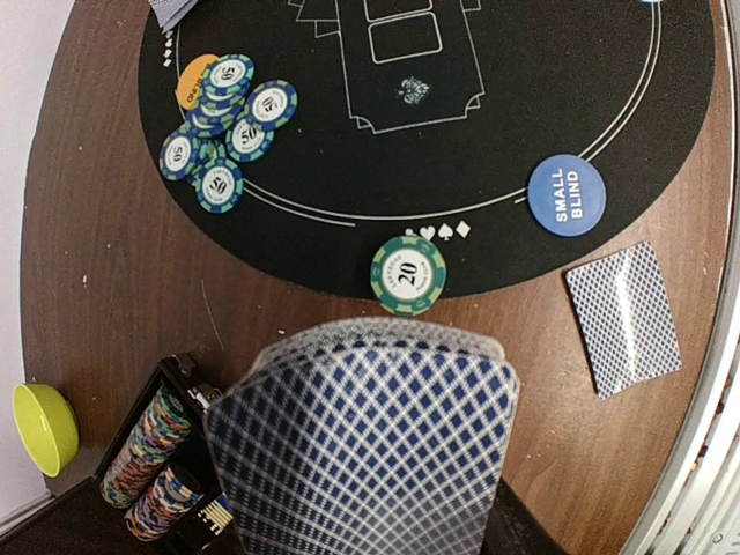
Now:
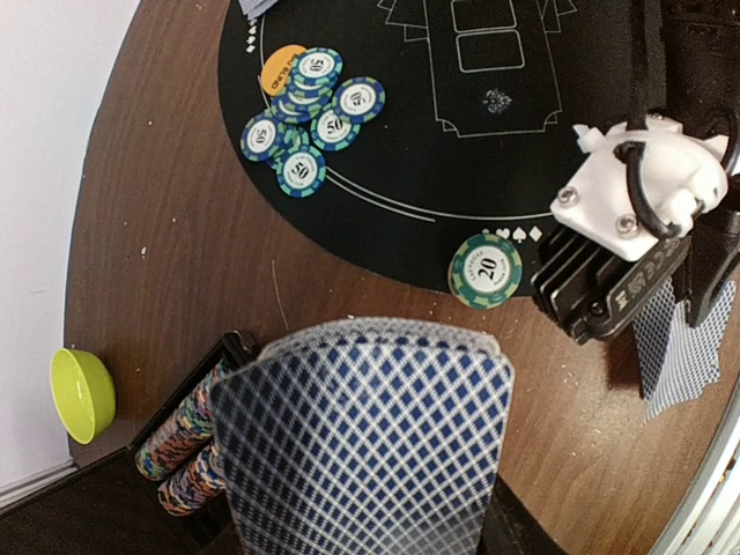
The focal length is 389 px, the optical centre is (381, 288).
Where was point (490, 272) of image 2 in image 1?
[411, 277]
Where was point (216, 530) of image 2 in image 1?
[189, 551]
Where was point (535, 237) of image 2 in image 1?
[463, 233]
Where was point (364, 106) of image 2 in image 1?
[276, 112]
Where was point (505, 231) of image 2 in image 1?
[430, 230]
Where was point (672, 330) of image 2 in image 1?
[623, 320]
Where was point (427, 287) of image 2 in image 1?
[353, 296]
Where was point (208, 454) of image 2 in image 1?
[164, 480]
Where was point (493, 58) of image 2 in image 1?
[407, 45]
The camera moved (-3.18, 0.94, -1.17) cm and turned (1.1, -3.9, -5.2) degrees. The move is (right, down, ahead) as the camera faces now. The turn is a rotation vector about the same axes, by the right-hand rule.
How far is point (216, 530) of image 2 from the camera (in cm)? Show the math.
Match in image 1: (189, 551)
Lens distortion: too large to triangulate
Depth: about 32.1 cm
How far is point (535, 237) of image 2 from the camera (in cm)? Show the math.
Match in image 1: (463, 233)
Lens distortion: too large to triangulate
Depth: about 23.2 cm
